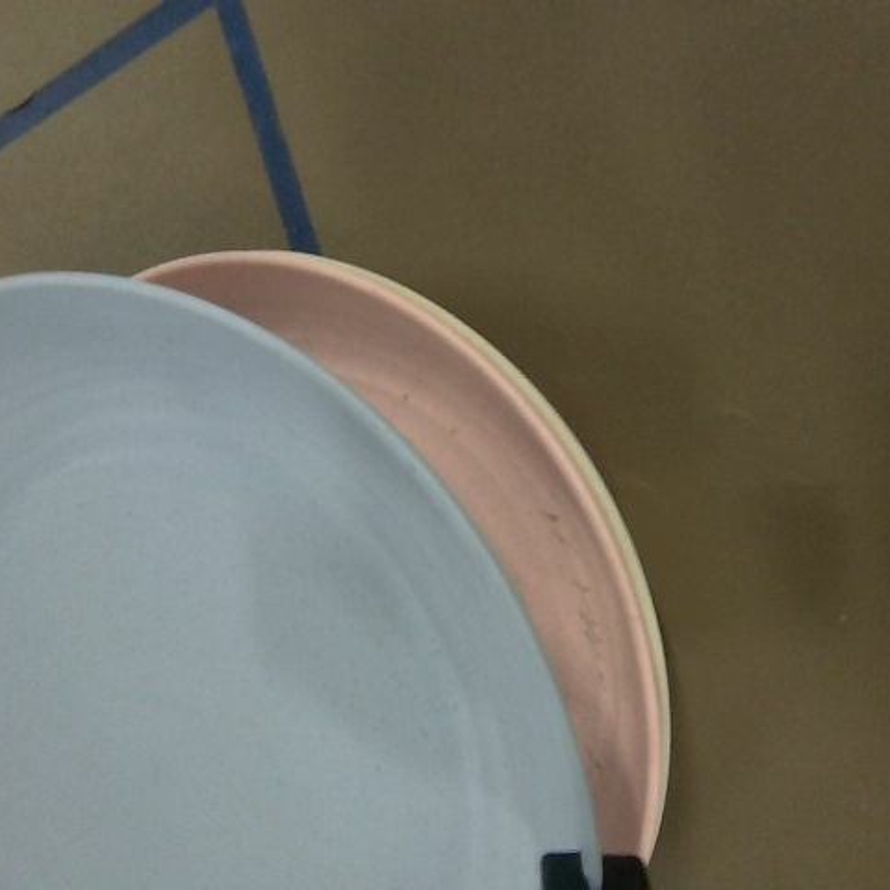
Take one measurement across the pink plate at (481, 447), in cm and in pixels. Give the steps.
Real size ~ 14.9 cm
Opposite edges: (273, 252), (669, 741)
Apparent size = sqrt((669 - 273)**2 + (741 - 252)**2) = 629 px
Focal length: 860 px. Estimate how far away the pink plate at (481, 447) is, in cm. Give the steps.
Distance from the camera = focal length * real size / apparent size = 860 * 14.9 / 629 = 20.4 cm
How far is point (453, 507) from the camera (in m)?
0.181
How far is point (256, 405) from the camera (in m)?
0.188
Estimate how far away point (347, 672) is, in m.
0.193
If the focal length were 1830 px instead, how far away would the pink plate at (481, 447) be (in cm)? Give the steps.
Distance from the camera = focal length * real size / apparent size = 1830 * 14.9 / 629 = 43.3 cm
